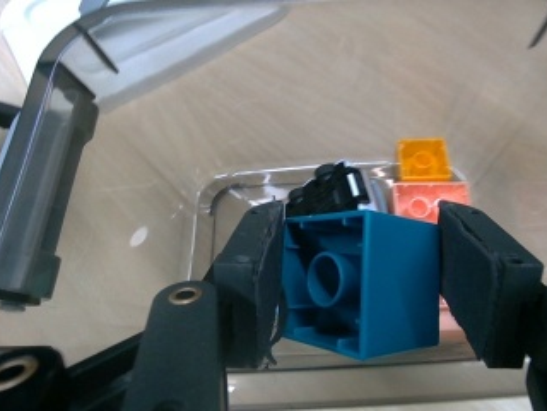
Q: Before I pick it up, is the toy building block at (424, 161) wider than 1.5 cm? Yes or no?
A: Yes
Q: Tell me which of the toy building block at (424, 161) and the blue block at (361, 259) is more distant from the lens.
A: The toy building block is the farther one.
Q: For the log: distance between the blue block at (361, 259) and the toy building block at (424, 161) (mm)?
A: Best guess: 171 mm.
